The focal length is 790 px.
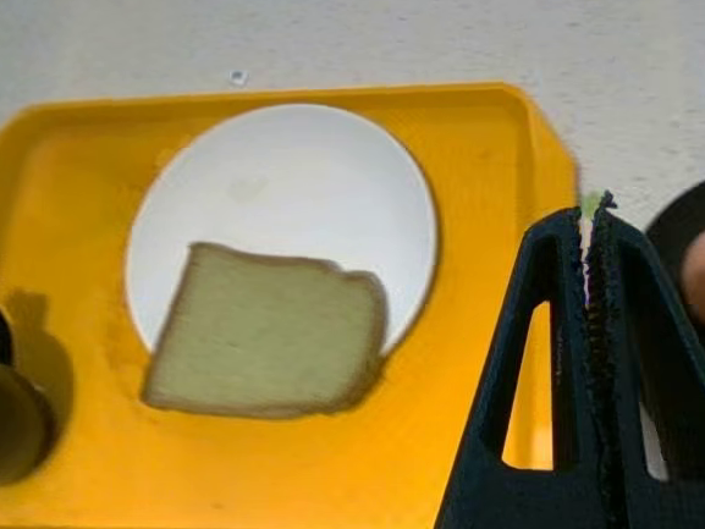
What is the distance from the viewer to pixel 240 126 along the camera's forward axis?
56.6 centimetres

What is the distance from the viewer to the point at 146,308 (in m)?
0.54

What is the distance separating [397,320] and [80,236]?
0.803 feet

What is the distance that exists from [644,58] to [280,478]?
374 mm

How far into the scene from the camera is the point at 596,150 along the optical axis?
513 millimetres

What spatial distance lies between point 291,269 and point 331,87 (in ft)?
0.50

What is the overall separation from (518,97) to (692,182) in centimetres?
13.0

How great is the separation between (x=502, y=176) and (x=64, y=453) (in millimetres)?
337

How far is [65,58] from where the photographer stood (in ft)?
2.15

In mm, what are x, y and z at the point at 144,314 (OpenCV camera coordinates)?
(-130, 33, 541)

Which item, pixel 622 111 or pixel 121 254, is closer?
pixel 622 111

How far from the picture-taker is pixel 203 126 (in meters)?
0.60

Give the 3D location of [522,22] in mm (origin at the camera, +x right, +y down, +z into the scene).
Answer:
(125, -177, 561)

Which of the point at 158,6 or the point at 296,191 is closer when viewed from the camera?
the point at 296,191

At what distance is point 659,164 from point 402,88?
18.4cm

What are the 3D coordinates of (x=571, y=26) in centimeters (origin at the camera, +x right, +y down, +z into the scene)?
(15.8, -17.3, 55.0)

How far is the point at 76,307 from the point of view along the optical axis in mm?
576

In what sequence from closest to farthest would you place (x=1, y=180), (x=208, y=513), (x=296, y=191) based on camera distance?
(x=208, y=513)
(x=296, y=191)
(x=1, y=180)

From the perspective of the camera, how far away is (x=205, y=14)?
2.084ft

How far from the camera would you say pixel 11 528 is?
1.750 feet

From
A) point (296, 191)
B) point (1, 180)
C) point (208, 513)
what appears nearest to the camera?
point (208, 513)

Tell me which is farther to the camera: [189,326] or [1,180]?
[1,180]

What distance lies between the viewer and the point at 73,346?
567 mm
